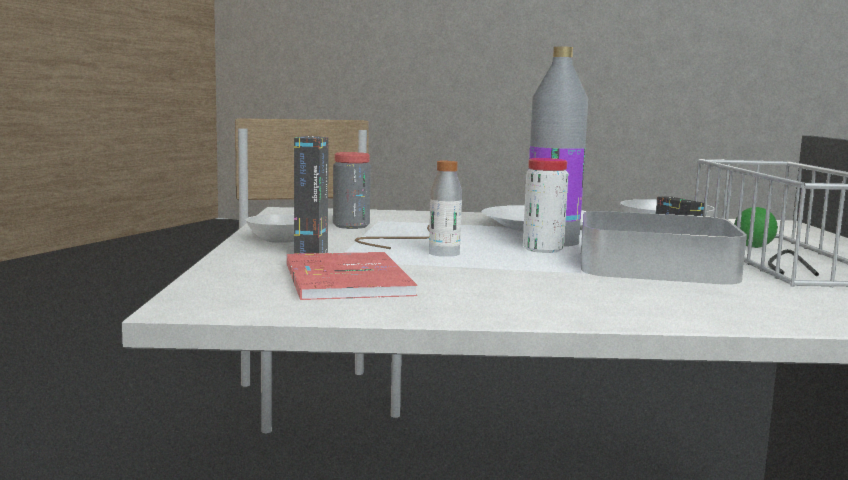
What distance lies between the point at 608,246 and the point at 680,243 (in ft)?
0.30

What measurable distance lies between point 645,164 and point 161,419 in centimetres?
319.9

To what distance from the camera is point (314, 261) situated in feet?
3.49

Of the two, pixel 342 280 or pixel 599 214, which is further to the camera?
pixel 599 214

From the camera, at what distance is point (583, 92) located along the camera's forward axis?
127.0cm

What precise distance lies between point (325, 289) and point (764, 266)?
62.7cm

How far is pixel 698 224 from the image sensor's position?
1.23 metres

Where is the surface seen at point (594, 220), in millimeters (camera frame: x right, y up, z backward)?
(263, 30, -1253)

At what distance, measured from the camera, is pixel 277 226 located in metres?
1.23

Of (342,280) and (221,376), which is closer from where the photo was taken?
(342,280)

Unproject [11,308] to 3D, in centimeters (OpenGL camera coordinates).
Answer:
(-173.7, -28.8, -342.3)

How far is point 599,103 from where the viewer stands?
4684mm

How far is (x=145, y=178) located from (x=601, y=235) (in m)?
4.62

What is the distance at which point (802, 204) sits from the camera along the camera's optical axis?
3.405 ft

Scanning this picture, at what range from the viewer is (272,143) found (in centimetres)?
251.5

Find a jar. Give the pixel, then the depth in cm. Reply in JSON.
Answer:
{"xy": [351, 190], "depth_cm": 138.5}

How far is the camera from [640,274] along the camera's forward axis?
1076 mm

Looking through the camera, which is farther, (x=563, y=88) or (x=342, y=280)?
(x=563, y=88)
